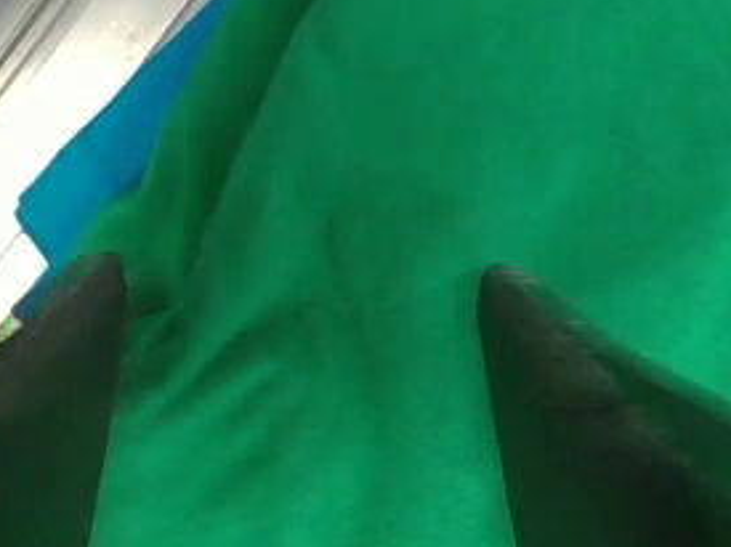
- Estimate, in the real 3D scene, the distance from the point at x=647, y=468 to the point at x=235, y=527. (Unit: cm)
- I get 10.8 centimetres.
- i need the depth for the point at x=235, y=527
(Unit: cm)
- Roughly 17.7 centimetres.
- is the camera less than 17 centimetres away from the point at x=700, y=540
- Yes
